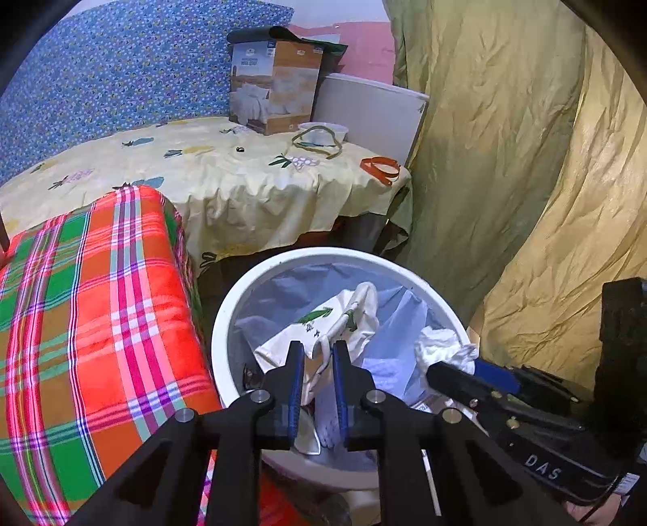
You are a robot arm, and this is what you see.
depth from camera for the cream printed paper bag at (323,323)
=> The depth is 13.6 centimeters.
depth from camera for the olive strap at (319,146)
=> The depth is 92.1 centimeters.
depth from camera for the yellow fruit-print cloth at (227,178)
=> The depth is 52.9 centimeters.
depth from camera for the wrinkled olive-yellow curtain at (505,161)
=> The depth is 55.6 centimeters.
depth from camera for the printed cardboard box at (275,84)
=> The depth is 82.8 centimeters.
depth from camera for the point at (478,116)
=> The depth is 56.6 centimeters.
